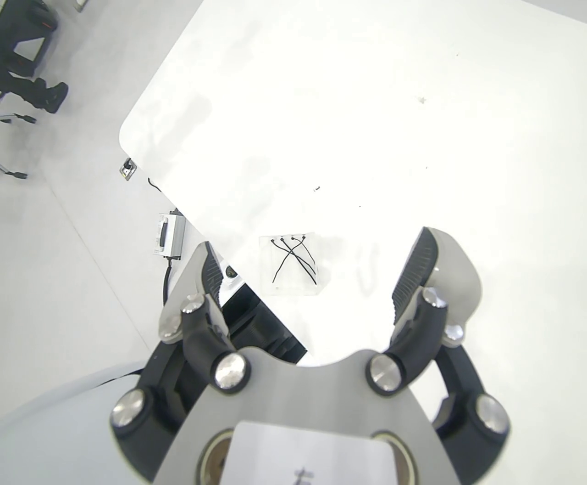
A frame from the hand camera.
Looking at this photo, what's the depth of the white table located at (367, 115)? No need to be exact. Don't use digits.
=> thirty-four centimetres
Whats the length of the grey power box
No need to be exact. Don't use digits.
=> twenty-eight centimetres
